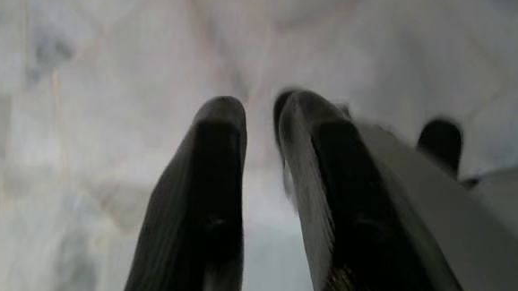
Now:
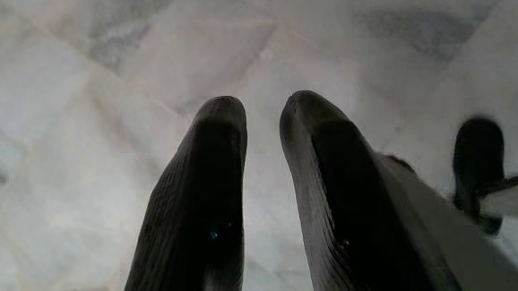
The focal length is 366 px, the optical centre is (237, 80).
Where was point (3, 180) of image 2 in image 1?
[68, 55]
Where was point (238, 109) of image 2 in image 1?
on the gripper
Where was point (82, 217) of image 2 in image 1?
[147, 111]
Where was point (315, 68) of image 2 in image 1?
[428, 15]
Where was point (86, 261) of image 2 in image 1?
[139, 157]
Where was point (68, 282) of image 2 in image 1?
[114, 174]
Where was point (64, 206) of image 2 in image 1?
[130, 96]
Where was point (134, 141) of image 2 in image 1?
[223, 45]
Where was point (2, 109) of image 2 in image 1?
out of view
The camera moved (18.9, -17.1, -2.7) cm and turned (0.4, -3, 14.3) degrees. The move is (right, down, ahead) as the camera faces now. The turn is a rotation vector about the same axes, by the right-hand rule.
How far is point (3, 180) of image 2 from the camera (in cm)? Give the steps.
Match in image 1: (68, 55)
Lens distortion: small
Without the rotation = (68, 55) rotated by (-0.4, 3, -14.3) degrees = (90, 97)
Parallax in x = 90 - 3 = 87 px
Pixels from centre = 90 - 237 = -147 px
Depth = (focal length * move right - pixels from centre * move ahead) / parallax = (366 * 18.9 - (-147) * (-2.7)) / 87 = (6917.4 - 396.9) / 87 = 6520.5 / 87 = 74.9 cm
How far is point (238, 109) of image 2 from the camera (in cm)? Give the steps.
Match in image 1: it moves with the camera, so can't triangulate
Depth ~ 9.3 cm
